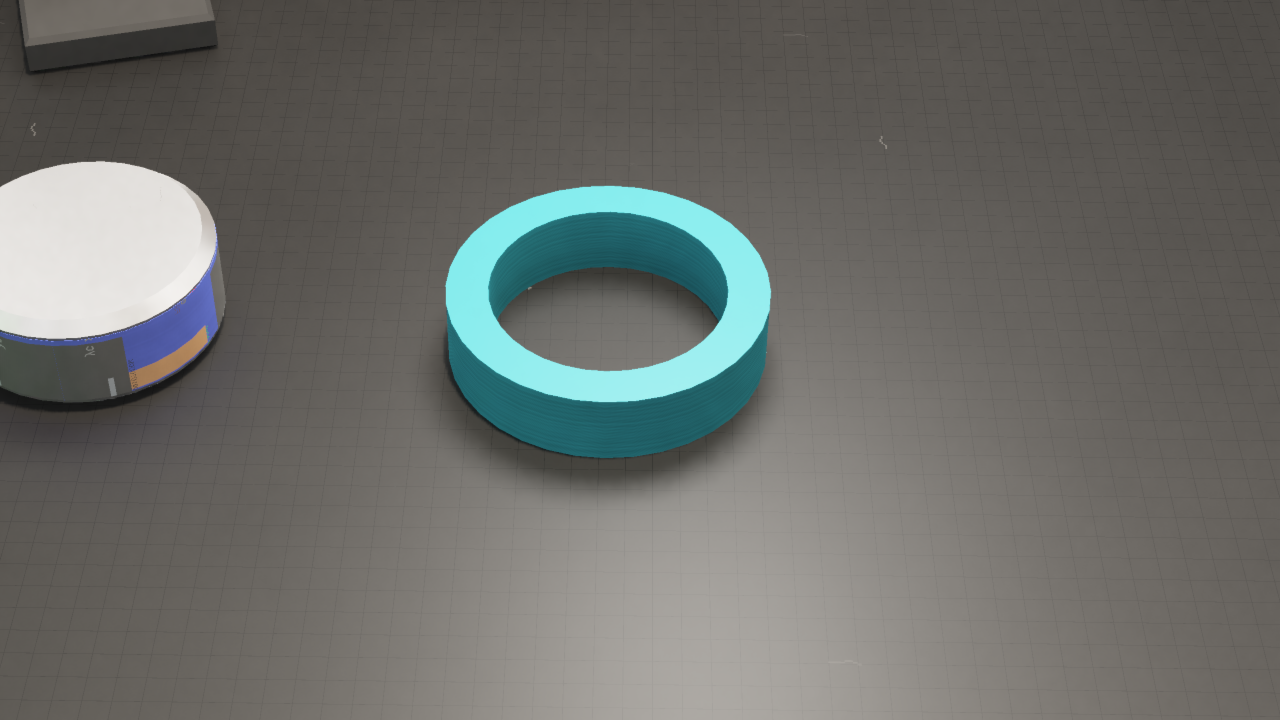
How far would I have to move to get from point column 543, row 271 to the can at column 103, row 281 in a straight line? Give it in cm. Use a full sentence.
The Euclidean distance from point column 543, row 271 to the can at column 103, row 281 measures 14.4 centimeters.
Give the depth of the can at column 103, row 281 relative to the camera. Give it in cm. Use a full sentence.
From where the picture was taken, the can at column 103, row 281 is about 70.0 centimeters away.
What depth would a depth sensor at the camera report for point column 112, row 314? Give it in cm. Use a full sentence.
In camera coordinates, point column 112, row 314 has a depth of 69.0 centimeters.
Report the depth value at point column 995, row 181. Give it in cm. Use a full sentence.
Point column 995, row 181 is at a depth of 79.9 centimeters.
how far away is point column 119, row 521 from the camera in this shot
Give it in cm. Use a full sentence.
Point column 119, row 521 sits 67.5 centimeters from the camera.
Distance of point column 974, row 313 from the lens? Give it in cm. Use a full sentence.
The scene depth at point column 974, row 313 is 74.8 centimeters.
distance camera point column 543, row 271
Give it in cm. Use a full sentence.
The z-distance from the camera to point column 543, row 271 is 75.4 centimeters.
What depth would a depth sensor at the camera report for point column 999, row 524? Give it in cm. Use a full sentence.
The scene depth at point column 999, row 524 is 68.0 centimeters.
